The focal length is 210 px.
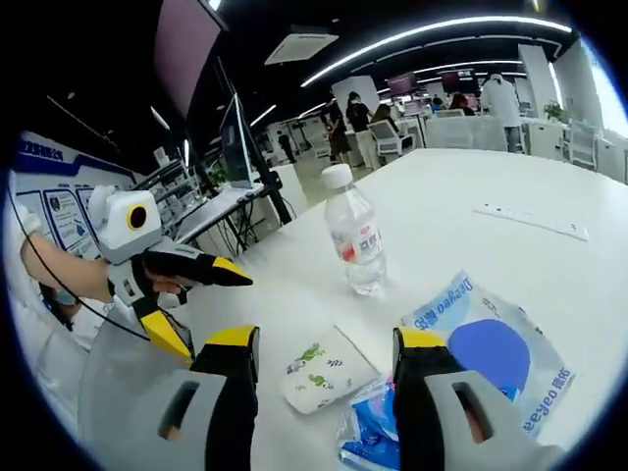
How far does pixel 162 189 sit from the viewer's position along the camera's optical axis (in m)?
3.603

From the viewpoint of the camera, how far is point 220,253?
5.431ft

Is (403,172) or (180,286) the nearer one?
(180,286)

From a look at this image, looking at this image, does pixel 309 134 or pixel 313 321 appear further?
pixel 309 134

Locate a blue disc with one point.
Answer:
[491, 353]

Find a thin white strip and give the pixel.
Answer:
(530, 221)

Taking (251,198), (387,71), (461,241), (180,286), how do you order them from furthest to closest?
1. (387,71)
2. (251,198)
3. (461,241)
4. (180,286)

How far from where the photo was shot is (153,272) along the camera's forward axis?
0.184 m

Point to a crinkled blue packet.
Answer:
[373, 421]

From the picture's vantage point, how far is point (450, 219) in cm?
36.1

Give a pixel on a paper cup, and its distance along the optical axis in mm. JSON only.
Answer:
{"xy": [323, 368], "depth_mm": 150}

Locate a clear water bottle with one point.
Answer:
[355, 235]

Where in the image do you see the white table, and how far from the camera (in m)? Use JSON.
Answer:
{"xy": [441, 197], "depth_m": 0.443}

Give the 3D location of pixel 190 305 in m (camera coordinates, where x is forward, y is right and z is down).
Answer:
(0.401, -0.316, 0.160)

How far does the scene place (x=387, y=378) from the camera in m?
0.171

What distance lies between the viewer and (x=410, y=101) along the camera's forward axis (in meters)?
2.724

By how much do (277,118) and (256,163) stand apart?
496.1 cm

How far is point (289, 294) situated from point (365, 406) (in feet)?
0.763

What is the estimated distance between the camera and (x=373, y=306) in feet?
0.860

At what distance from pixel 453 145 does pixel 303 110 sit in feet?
15.968

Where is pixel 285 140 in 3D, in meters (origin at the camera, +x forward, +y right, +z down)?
(4.652, -0.949, -2.411)

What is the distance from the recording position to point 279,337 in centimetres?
26.6

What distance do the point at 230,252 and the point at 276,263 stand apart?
1.403m
